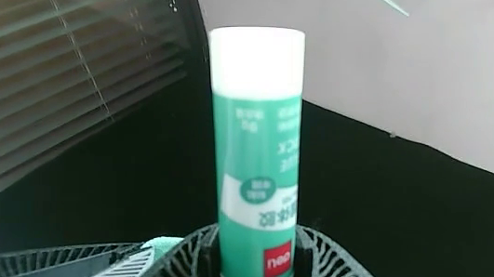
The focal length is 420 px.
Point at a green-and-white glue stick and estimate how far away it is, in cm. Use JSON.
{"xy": [257, 61], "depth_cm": 9.8}
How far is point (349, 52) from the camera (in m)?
0.51
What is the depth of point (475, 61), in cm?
41.3
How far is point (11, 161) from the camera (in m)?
0.56
